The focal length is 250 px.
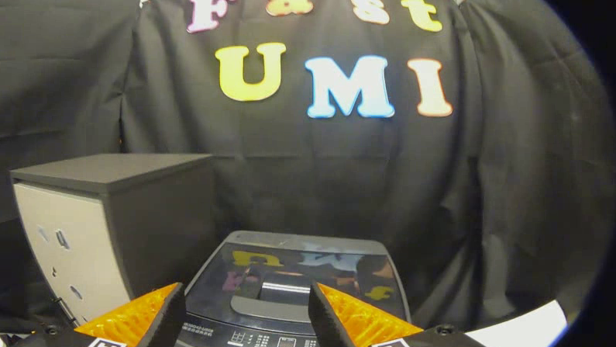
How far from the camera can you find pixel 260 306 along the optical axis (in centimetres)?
35.8

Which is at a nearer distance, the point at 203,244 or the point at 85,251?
the point at 85,251

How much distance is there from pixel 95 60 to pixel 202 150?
2.467 ft

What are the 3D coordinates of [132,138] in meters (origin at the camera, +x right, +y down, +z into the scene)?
(-0.775, -0.198, 0.932)

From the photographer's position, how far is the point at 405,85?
0.937 meters

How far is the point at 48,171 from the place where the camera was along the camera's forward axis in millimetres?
275

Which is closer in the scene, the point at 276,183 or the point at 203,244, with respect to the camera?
the point at 203,244

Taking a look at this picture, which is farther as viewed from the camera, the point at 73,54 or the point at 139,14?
the point at 139,14

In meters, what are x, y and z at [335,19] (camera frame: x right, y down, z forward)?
(0.170, -0.790, 0.939)

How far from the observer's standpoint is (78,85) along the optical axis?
2.249 ft

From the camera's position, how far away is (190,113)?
3.233ft

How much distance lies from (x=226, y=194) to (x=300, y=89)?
587 millimetres

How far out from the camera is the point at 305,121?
989 mm

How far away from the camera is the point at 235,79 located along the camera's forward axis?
0.998 meters

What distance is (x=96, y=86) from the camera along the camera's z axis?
77.4 cm

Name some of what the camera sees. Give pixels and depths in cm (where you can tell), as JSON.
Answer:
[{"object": "black cloth wall", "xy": [22, 92]}, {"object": "taller cabinet", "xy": [100, 233], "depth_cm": 23.7}, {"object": "washing machine lid", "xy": [293, 272], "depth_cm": 45.9}]

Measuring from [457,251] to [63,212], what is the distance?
1.344 meters

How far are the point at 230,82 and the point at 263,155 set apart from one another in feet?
1.306
